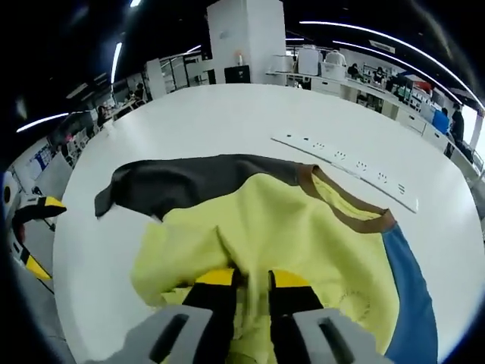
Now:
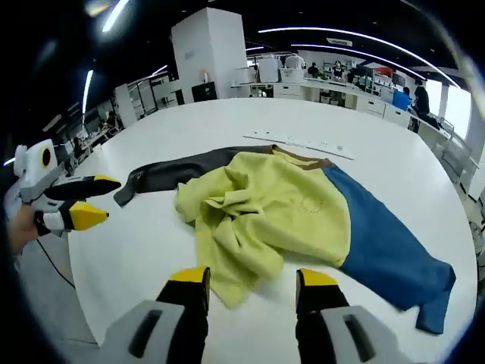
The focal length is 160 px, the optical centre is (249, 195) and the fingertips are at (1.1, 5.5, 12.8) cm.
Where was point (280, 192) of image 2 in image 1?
[313, 281]
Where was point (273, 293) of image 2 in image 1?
out of view
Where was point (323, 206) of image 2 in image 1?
[367, 319]
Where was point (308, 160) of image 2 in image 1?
[364, 209]
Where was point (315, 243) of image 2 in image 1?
out of view
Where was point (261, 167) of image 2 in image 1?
[288, 223]
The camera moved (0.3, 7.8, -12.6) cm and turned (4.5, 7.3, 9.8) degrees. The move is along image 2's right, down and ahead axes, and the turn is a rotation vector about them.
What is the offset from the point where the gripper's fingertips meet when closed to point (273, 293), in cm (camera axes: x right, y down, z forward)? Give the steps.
In image 1: out of view, so can't triangulate
Estimated depth ≈ 14.2 cm
Right of the camera ≈ 2.5 cm
Down from the camera ≈ 10.2 cm
From the fingertips = (right, down, depth) − fingertips = (2.5, 10.2, 14.2) − (1.1, 5.5, 12.8) = (1.4, 4.7, 1.4) cm
If I closed now, would that point be between the fingertips? no
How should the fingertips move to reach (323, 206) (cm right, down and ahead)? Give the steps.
In image 1: (367, 319)
Lens distortion: too large to triangulate
Estimated depth ≈ 21.0 cm
Right of the camera ≈ 10.5 cm
Down from the camera ≈ 1.6 cm
From the fingertips = (right, down, depth) − fingertips = (10.5, 1.6, 21.0) − (1.1, 5.5, 12.8) = (9.4, -3.9, 8.2) cm
If I closed now, would that point be between the fingertips? no
